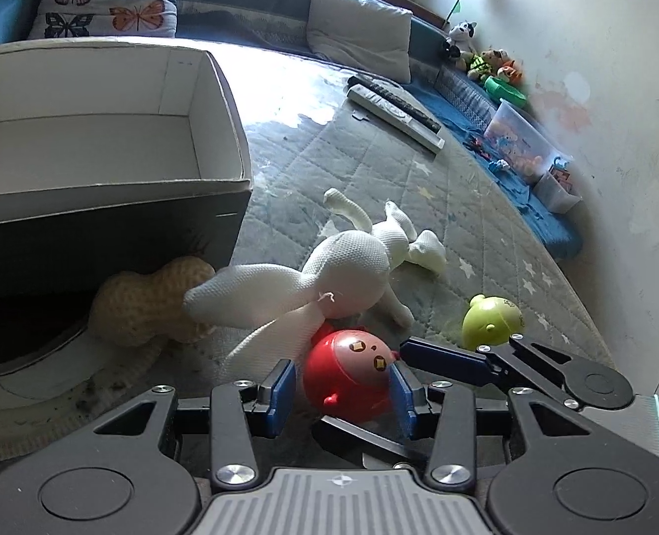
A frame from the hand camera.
(1) For this photo, is the tan plush at (142,308) or the surface at (322,46) closer to the camera?
Solution: The tan plush at (142,308)
(2) For this photo, is the surface at (241,96) or the white rabbit at (336,278) closer to the camera?
Solution: The white rabbit at (336,278)
(3) For this photo, is the quilted worktop at (490,249) or the green toy at (493,321) closer to the camera?
Solution: The green toy
(4) For this photo, is the box at (222,129) or the red toy at (349,375) closer to the camera?
Solution: The red toy
